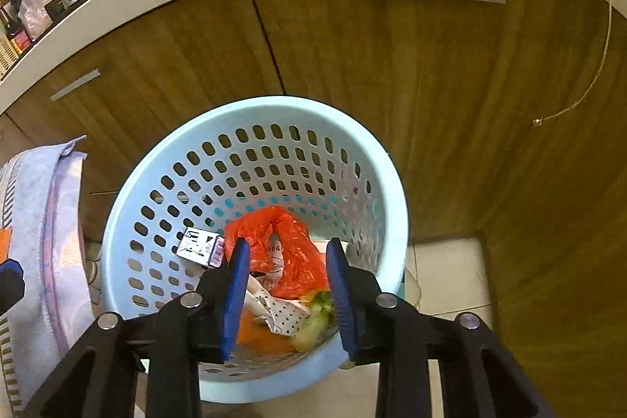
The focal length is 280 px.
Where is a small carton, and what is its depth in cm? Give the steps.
Location: (199, 246)
Opposite edges: (196, 264), (208, 231)
Span in the image = sqrt((208 - 196)^2 + (264 - 231)^2) = 35 px
Real span ≈ 3.9 cm
Distance = focal length * real span / span in the image = 280 * 3.9 / 35 = 31.2 cm
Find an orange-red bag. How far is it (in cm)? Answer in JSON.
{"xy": [285, 249], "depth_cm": 32.9}
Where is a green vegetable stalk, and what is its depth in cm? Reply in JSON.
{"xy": [318, 310], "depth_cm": 27.6}
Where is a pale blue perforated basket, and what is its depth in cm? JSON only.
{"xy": [144, 203], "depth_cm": 26.6}
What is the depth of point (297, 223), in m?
0.37
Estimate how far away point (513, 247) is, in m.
0.48
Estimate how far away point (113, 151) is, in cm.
45.3
